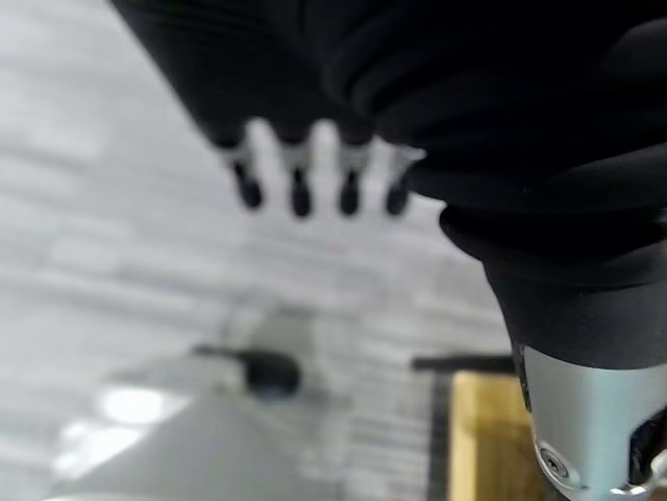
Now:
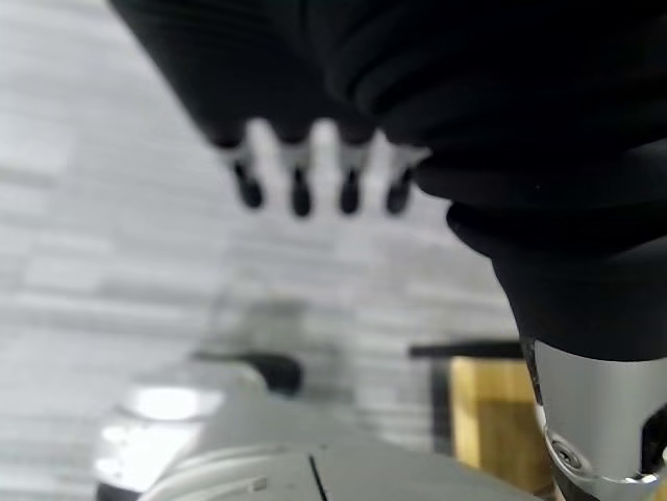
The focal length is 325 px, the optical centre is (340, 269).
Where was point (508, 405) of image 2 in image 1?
[510, 424]
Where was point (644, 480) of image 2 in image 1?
[632, 492]
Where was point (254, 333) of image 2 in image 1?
[256, 330]
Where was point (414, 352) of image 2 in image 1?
[417, 364]
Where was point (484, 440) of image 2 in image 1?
[481, 462]
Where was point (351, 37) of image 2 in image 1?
on the gripper
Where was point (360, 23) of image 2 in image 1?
on the gripper
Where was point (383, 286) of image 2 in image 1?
[389, 295]
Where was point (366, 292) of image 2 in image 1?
[372, 300]
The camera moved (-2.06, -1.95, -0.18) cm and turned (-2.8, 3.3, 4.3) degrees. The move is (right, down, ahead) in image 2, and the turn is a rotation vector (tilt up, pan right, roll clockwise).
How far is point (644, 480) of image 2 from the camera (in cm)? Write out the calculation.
In image 1: (632, 492)
Lens distortion: small
With the camera's turn undone = (632, 492) rotated by (2.8, -3.3, -4.3) degrees = (606, 440)
Disparity in y = 440 - 480 = -40 px
Pixels from centre = 440 - 269 = 171 px
Depth = (focal length * move down - pixels from centre * move ahead) / disparity = (325 * (-1.95) - 171 * (-0.18)) / (-40) = (-633.75 - (-30.78)) / (-40) = -602.97 / (-40) = 15.1 cm
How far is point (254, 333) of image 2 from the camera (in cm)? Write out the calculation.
In image 1: (256, 330)
Lens distortion: small
With the camera's turn undone = (256, 330) rotated by (2.8, -3.3, -4.3) degrees = (241, 321)
Disparity in x = 241 - 254 = -13 px
Pixels from centre = 241 - 340 = -99 px
Depth = (focal length * move right - pixels from centre * move ahead) / disparity = (325 * (-2.06) - (-99) * (-0.18)) / (-13) = (-669.5 - 17.82) / (-13) = -687.32 / (-13) = 52.9 cm
